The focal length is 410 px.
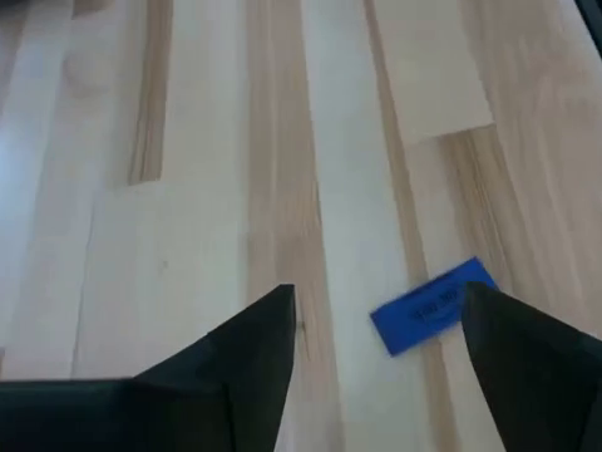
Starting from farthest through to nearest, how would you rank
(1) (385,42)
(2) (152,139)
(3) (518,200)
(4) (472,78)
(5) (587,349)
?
(2) (152,139)
(1) (385,42)
(4) (472,78)
(3) (518,200)
(5) (587,349)

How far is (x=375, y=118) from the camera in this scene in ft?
0.665

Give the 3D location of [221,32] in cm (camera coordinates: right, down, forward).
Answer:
(-5.0, -12.4, 26.5)

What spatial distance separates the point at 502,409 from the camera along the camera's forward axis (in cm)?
8.1

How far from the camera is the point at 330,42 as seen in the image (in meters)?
0.232

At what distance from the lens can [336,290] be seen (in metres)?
0.177

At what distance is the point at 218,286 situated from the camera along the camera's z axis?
19.9cm

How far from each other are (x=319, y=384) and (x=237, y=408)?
109mm

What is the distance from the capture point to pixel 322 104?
0.217 meters

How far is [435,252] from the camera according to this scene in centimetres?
16.8

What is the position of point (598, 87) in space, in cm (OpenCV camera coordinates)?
(13.4, -6.2, 16.9)

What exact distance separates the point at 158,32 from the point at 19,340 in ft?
0.684

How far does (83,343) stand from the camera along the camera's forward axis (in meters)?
0.213

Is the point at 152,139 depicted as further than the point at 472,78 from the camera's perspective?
Yes

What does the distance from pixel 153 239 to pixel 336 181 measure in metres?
0.102

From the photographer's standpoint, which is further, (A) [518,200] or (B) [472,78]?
(B) [472,78]

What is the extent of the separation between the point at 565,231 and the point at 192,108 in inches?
8.17
